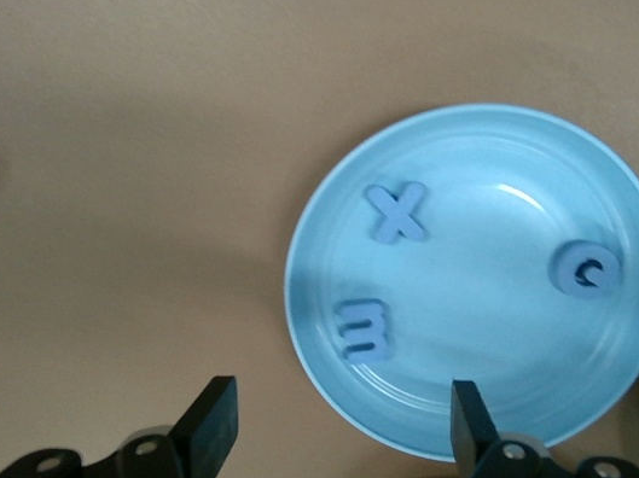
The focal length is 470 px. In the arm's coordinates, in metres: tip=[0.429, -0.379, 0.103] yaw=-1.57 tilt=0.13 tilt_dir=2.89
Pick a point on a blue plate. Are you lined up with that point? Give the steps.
Blue plate: at (481, 245)
Going straight down, the gripper lands at: (360, 305)
Offset right in the picture ≈ 0.067 m
Offset up in the picture ≈ 0.033 m
Picture right, in the arm's axes = (cos(yaw), sin(yaw)) = (cos(-1.57), sin(-1.57)) = (0.001, -1.000)
Picture up, in the arm's axes = (-sin(yaw), cos(yaw)) = (1.000, 0.001)
Move = offset right · picture right + offset up · picture up = 0.067 · (0.001, -1.000) + 0.033 · (1.000, 0.001) = (0.033, -0.067) m
New position = tip + move = (0.429, -0.379) + (0.033, -0.067) = (0.462, -0.446) m
Distance to move = √(0.033² + (-0.067)²) = 0.075 m
Lined up (within 0.02 m)? 0.075 ≥ 0.02, so no
